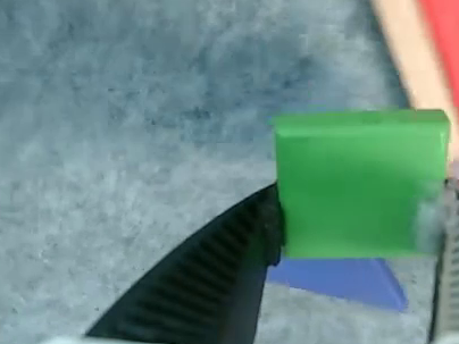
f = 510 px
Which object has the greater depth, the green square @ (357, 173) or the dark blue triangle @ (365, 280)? dark blue triangle
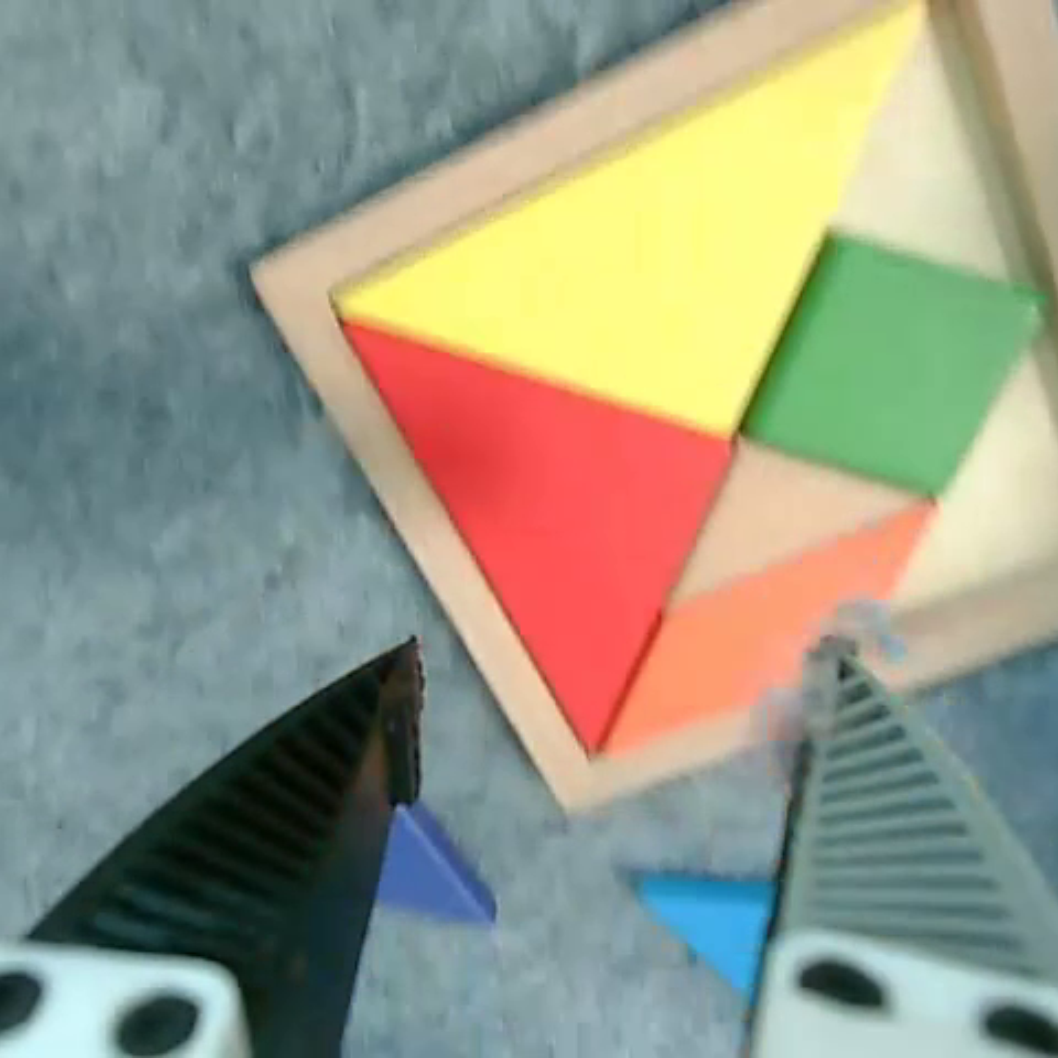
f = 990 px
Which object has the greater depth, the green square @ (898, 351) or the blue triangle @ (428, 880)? blue triangle
